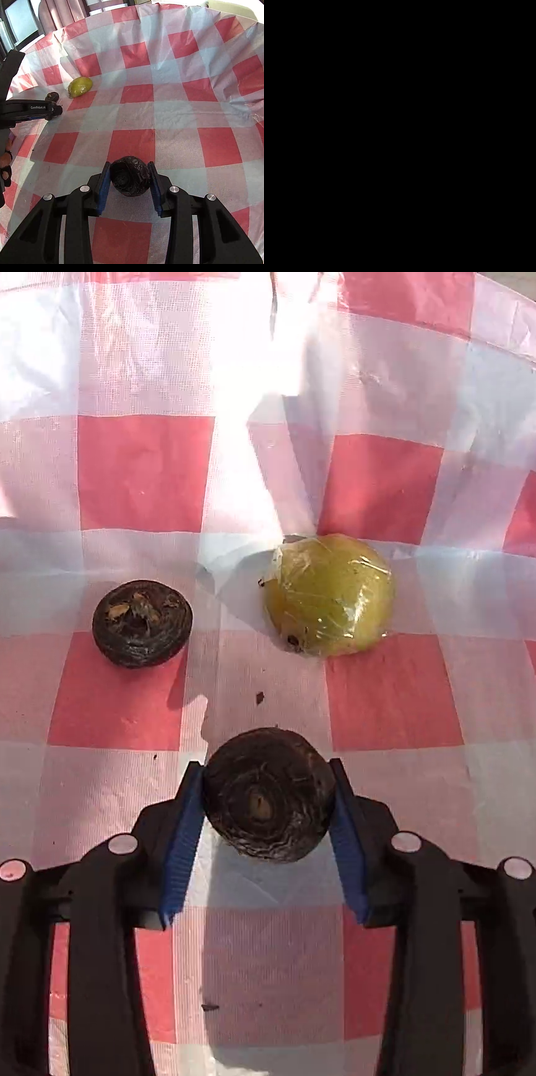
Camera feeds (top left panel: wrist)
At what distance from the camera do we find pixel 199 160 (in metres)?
0.12

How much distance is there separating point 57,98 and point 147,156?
245 millimetres

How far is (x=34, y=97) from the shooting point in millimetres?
287

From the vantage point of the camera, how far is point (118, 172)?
99 mm

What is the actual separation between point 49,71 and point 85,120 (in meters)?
0.20

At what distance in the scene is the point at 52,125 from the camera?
0.21m

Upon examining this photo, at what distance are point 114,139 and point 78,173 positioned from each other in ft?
0.21

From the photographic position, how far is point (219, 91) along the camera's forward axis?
17.6 centimetres

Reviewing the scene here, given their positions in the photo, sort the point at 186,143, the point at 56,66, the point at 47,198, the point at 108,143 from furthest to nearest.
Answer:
1. the point at 56,66
2. the point at 108,143
3. the point at 186,143
4. the point at 47,198

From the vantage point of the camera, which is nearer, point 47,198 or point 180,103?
point 47,198

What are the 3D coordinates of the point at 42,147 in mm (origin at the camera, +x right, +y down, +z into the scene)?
(-157, 27, 178)

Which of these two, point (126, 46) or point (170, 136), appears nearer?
point (170, 136)

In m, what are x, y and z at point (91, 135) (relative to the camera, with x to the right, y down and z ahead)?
(-0.057, 0.005, 0.172)

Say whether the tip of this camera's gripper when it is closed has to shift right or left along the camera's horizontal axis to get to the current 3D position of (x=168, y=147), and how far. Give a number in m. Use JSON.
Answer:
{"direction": "right", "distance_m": 0.045}

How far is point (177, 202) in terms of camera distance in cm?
6.2

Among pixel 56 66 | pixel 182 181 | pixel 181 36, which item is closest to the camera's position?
pixel 182 181

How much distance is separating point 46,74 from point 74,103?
14.5 cm

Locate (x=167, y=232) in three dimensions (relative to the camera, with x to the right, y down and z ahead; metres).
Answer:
(0.034, 0.092, 0.084)

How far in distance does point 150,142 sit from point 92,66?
0.23 metres

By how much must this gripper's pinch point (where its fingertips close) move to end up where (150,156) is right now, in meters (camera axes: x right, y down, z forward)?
(0.023, -0.012, 0.010)

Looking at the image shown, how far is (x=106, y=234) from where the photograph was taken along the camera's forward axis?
91 millimetres

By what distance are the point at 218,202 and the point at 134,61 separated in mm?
276

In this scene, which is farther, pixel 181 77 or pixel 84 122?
pixel 181 77

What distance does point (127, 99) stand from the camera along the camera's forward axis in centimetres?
20.8

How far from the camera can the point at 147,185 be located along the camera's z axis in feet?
0.31

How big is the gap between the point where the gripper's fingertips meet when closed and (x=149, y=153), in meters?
0.03

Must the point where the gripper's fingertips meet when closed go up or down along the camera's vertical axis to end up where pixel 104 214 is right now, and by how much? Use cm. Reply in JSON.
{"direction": "down", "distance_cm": 4.4}
